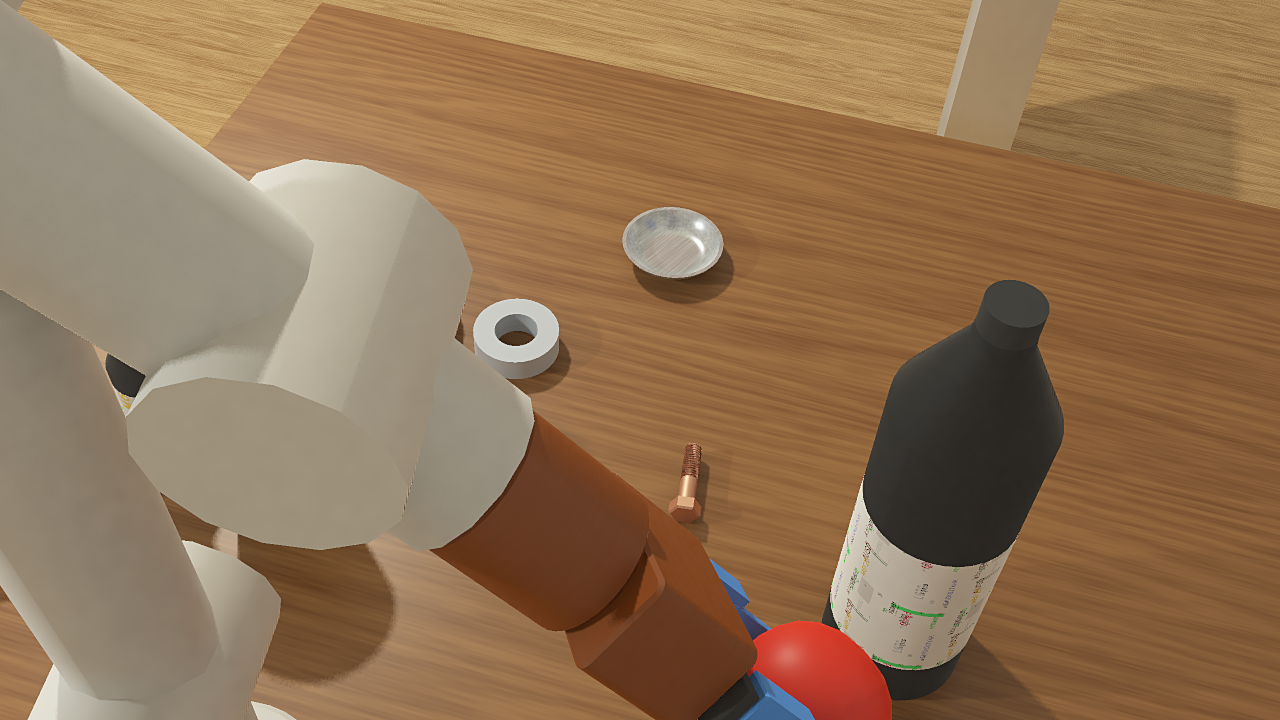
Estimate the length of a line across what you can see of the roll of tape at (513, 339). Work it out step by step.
True size ≈ 6.1 cm
Endpoints: (474, 339), (558, 339)
Apparent size = 558 - 474 = 84 px
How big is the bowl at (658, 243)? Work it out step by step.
True size ≈ 7.9 cm
Endpoints: (623, 243), (722, 243)
Apparent size = 722 - 623 = 99 px
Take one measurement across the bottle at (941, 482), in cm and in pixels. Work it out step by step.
True size ≈ 8.4 cm
Endpoints: (871, 450), (1023, 521)
Apparent size = √((1023 - 871)² + (521 - 450)²) = 168 px
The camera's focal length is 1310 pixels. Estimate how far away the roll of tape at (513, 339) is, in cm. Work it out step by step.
Depth = focal length · true size / apparent size = 1310 · 6.1 / 84 = 95.1 cm
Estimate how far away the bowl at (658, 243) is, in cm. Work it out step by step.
Depth = focal length · true size / apparent size = 1310 · 7.9 / 99 = 104.5 cm
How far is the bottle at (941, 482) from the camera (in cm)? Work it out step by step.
Depth = focal length · true size / apparent size = 1310 · 8.4 / 168 = 65.5 cm
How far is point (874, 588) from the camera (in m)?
0.732
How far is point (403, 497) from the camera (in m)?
0.404
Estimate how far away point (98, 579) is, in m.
0.492
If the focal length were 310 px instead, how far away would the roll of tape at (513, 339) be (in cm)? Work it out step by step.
Depth = focal length · true size / apparent size = 310 · 6.1 / 84 = 22.5 cm
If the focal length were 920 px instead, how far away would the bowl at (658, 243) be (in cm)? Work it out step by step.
Depth = focal length · true size / apparent size = 920 · 7.9 / 99 = 73.4 cm
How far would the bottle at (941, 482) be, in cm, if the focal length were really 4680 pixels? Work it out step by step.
Depth = focal length · true size / apparent size = 4680 · 8.4 / 168 = 234.0 cm
